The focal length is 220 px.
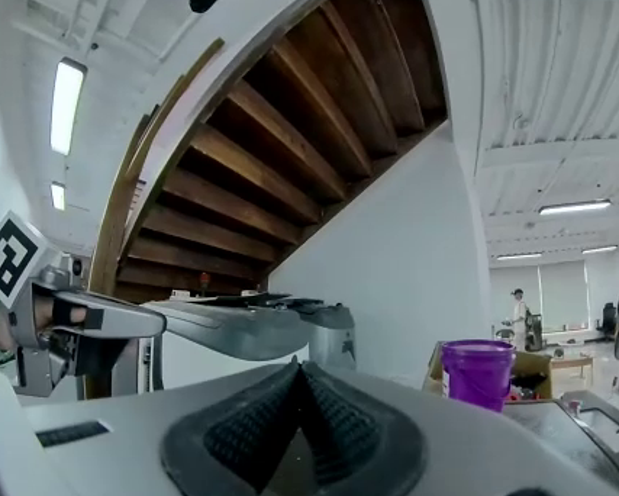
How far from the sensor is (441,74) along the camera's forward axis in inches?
43.92

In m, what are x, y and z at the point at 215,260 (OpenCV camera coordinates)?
(-0.766, 0.097, 1.693)

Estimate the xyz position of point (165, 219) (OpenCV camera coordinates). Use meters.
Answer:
(-0.867, -0.177, 1.181)

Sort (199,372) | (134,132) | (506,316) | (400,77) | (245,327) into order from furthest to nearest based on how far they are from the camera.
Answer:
(506,316)
(134,132)
(400,77)
(245,327)
(199,372)

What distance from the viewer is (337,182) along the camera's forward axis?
1629 mm

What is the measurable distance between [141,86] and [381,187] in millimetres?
2131

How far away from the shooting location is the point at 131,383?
48.9cm

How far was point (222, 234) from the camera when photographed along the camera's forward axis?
60.16 inches

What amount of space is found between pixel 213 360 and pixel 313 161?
1258mm

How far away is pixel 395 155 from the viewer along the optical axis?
63.42 inches

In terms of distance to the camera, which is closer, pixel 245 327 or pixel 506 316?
pixel 245 327

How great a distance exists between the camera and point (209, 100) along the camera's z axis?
78.3 centimetres

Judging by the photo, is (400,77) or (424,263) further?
(424,263)

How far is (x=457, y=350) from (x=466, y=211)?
1327mm

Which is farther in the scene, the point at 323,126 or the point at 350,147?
the point at 350,147

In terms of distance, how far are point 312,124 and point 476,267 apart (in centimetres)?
137.8

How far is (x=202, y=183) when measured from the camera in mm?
1170

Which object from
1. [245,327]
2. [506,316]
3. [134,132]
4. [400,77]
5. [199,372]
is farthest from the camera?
[506,316]

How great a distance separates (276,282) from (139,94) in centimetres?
206.2

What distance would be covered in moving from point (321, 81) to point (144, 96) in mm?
1358

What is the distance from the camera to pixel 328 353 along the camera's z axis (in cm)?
107.9

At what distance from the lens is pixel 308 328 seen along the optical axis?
1.106 meters

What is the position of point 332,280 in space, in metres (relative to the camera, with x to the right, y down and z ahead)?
(0.185, 0.259, 1.718)
